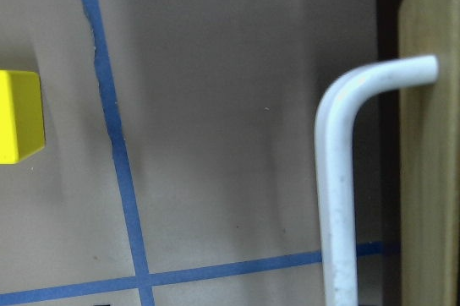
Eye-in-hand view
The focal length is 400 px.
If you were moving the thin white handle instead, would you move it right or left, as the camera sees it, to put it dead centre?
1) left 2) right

1

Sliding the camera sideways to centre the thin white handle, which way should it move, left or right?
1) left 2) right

2

